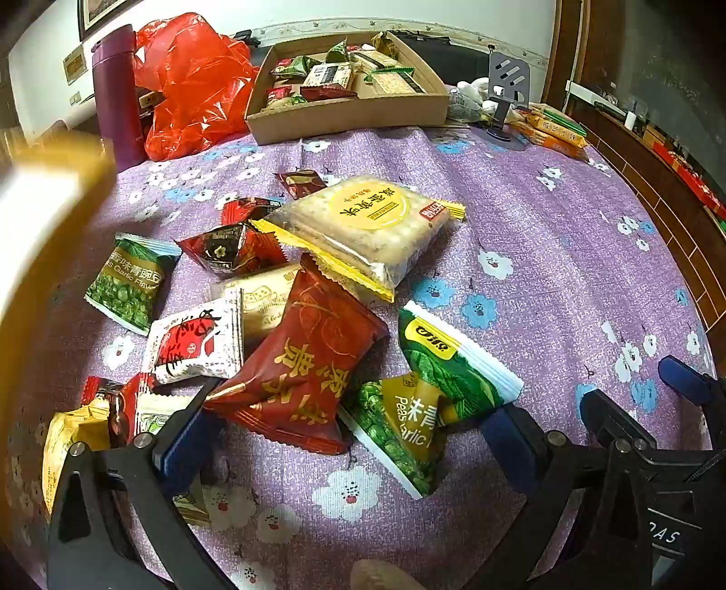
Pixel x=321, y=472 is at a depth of 3.7 inches.
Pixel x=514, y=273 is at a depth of 5.9 inches.
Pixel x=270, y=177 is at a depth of 8.2 inches.
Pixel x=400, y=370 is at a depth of 4.6 inches.
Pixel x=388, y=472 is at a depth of 3.6 inches.
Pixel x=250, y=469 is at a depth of 3.6 inches.
